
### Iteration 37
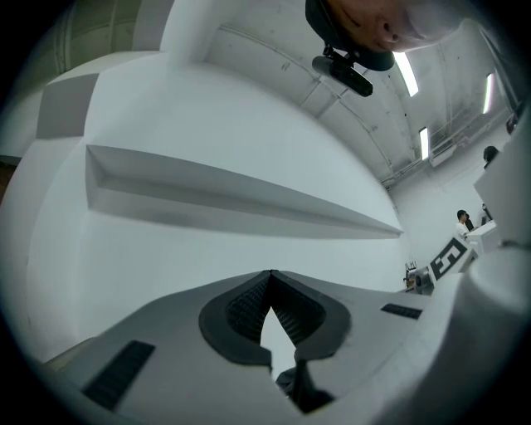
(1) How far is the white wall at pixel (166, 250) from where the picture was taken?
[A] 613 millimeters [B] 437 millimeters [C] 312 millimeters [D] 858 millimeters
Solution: C

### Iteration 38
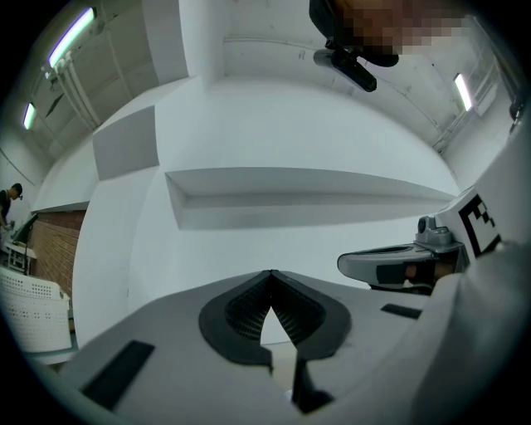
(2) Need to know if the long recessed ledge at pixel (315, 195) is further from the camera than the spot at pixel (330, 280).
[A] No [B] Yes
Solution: B
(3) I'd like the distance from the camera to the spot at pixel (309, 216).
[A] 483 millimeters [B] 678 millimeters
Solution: A
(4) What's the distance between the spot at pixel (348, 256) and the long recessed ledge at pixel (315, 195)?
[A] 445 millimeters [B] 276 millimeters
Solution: A
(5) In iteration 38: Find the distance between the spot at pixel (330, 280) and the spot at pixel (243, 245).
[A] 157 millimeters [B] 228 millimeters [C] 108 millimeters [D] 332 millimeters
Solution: D
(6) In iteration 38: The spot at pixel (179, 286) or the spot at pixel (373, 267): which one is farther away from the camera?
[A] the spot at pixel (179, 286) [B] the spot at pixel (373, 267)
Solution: A
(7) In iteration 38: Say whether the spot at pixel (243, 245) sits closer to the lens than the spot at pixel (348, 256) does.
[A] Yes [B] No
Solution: B
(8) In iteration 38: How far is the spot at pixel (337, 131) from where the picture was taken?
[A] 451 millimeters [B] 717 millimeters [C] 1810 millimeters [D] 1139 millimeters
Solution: A
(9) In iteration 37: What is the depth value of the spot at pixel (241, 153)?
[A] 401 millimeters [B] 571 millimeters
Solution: A
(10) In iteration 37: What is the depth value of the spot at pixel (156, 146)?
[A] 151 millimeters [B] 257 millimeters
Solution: B
